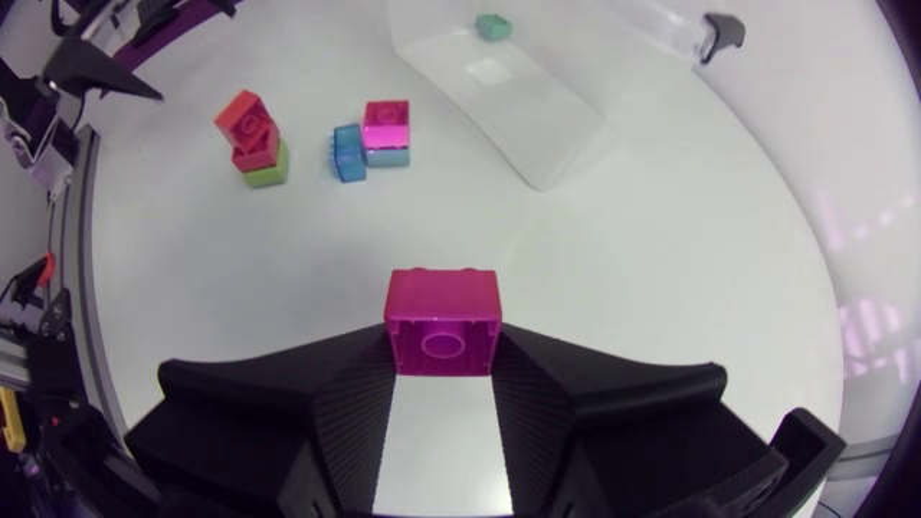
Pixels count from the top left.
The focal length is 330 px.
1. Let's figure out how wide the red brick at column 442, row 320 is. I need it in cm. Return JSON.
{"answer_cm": 3}
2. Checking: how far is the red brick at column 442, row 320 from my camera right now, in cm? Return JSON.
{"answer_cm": 9}
